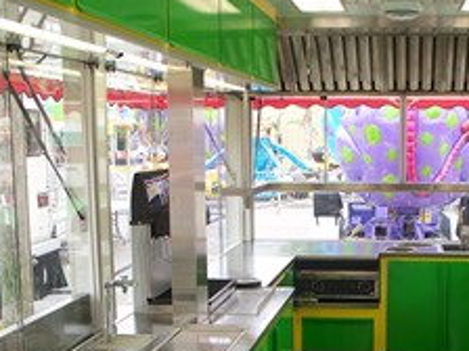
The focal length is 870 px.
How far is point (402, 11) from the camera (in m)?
5.117
